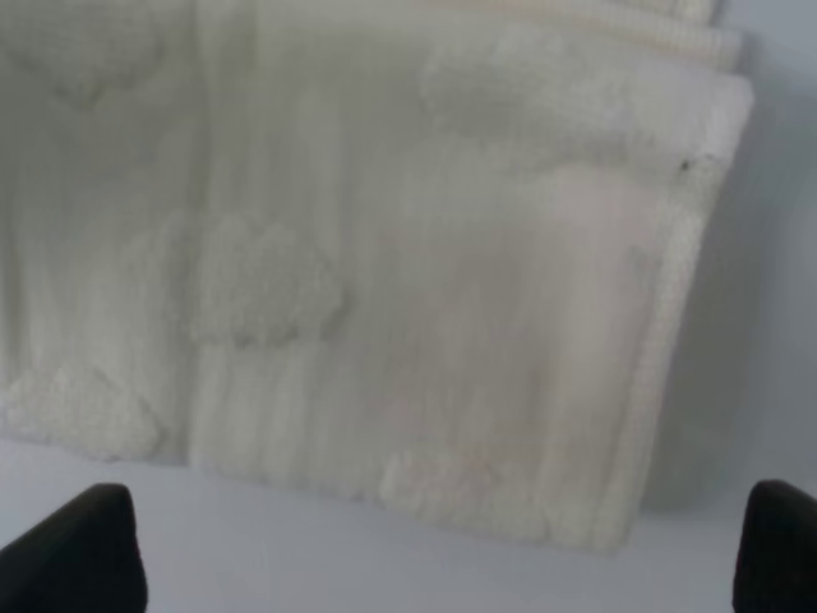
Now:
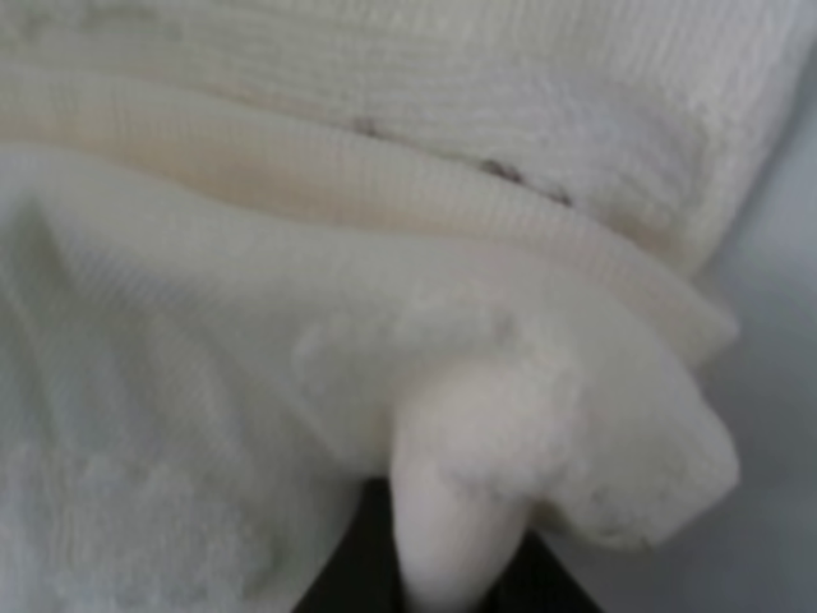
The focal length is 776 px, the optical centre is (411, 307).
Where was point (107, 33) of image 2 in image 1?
out of view
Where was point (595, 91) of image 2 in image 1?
out of view
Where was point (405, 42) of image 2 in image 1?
out of view
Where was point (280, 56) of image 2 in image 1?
out of view
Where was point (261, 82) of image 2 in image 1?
out of view
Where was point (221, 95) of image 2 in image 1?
out of view
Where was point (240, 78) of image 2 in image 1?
out of view
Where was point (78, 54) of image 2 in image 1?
out of view
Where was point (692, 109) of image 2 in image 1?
out of view
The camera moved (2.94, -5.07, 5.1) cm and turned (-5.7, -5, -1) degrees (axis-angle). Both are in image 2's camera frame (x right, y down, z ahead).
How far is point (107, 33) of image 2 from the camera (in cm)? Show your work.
Same point in image 1: out of view, so can't triangulate
Depth by eye: about 9.6 cm
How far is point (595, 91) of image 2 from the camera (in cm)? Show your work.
Same point in image 1: out of view, so can't triangulate
Depth by eye: about 8.7 cm
